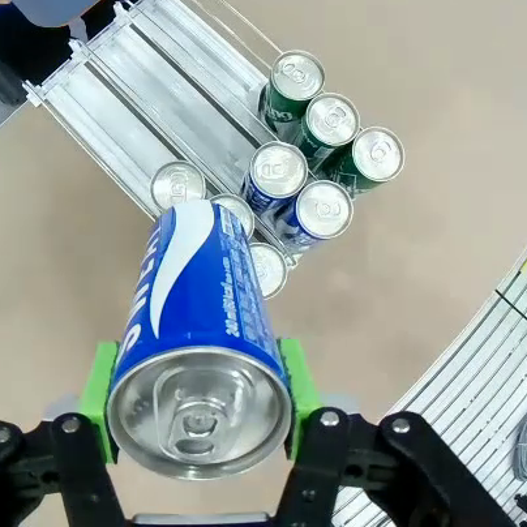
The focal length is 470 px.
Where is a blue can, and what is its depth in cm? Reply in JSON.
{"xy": [320, 214], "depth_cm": 40.0}
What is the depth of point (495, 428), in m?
0.627
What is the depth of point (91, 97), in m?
0.561
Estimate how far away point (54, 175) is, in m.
0.553
